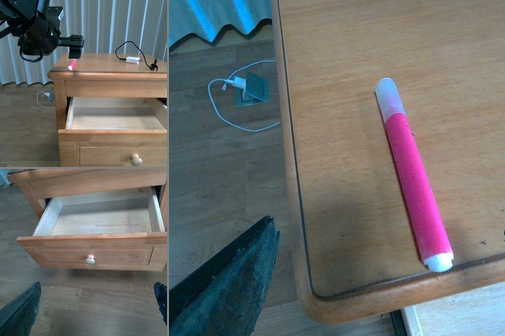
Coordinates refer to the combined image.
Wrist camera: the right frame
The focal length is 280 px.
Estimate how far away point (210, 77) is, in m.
0.97
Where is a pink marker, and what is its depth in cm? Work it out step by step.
Pixel: (416, 190)
Endpoints: (398, 179), (425, 171)
Span in the image = sqrt((425 - 398)^2 + (179 - 171)^2) = 28 px
True span ≈ 1.6 cm
Depth = focal length * true span / span in the image = 280 * 1.6 / 28 = 16.0 cm
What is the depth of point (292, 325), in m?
0.57
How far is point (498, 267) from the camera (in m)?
0.14
